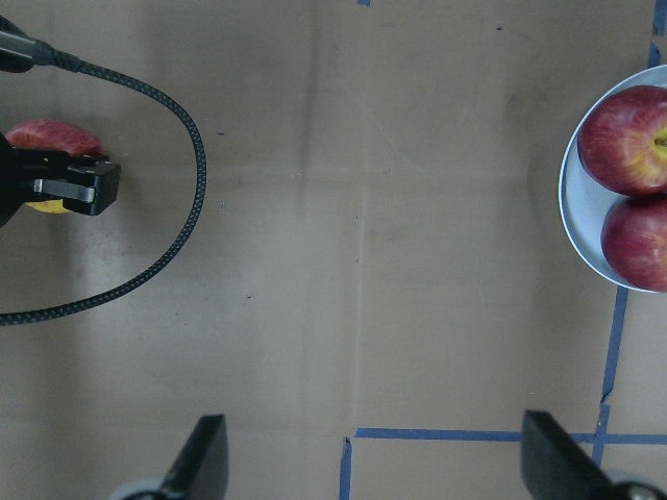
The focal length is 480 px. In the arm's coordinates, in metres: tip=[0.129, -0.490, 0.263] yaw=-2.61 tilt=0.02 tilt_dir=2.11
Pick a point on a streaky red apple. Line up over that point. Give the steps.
Streaky red apple: at (621, 143)
Going straight down, the gripper lands at: (351, 280)
Offset right in the image ~ 0.183 m
Offset up in the image ~ 0.105 m
Image right, in the arm's axes = (cos(yaw), sin(yaw)) = (cos(-2.61), sin(-2.61)) = (-0.862, -0.507)
Image up, in the arm's axes = (-sin(yaw), cos(yaw)) = (0.507, -0.862)
Move = offset right * image right + offset up * image up = 0.183 * (-0.862, -0.507) + 0.105 * (0.507, -0.862) = (-0.105, -0.183) m
Goal = tip + move = (0.129, -0.490) + (-0.105, -0.183) = (0.024, -0.673) m
Distance to move = sqrt((-0.105)**2 + (-0.183)**2) = 0.211 m
Lined up already (within 0.02 m)? 0.211 >= 0.02, so no
